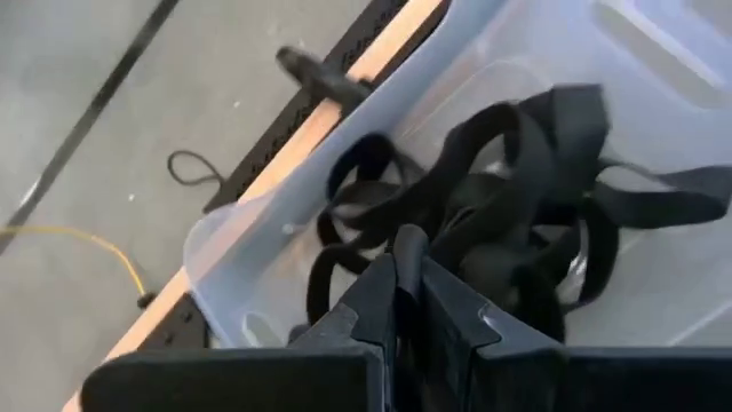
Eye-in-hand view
Comparing the point at [596, 214] with the point at [168, 52], the nearer to the camera is the point at [596, 214].
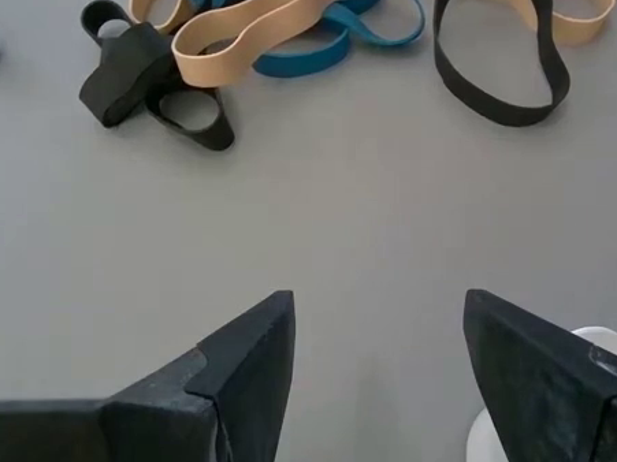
Comparing the point at [163, 204] with the point at [367, 427], the nearer to the camera is the point at [367, 427].
